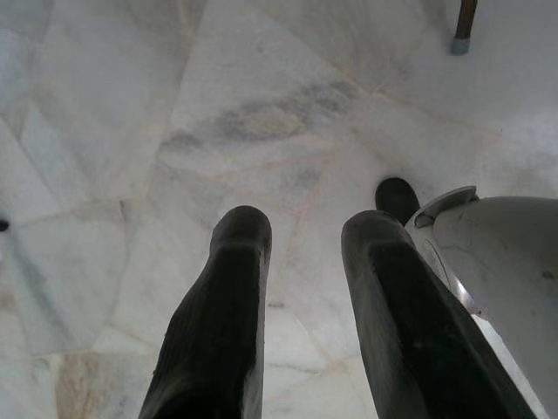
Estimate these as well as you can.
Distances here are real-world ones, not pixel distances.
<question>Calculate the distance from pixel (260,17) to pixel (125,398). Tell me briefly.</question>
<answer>About 79.5cm apart.</answer>
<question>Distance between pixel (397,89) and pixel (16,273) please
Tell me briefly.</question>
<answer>~86.0cm</answer>
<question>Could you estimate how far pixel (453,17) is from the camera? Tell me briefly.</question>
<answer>Roughly 54.0cm.</answer>
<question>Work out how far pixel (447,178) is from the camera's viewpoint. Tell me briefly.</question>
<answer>About 56.8cm.</answer>
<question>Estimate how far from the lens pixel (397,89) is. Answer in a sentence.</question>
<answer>The depth is 56.6cm.</answer>
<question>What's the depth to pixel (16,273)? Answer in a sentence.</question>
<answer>Its depth is about 77.1cm.</answer>
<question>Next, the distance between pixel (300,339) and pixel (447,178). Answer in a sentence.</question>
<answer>My estimate is 37.8cm.</answer>
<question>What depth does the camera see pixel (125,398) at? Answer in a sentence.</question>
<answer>It's 74.2cm away.</answer>
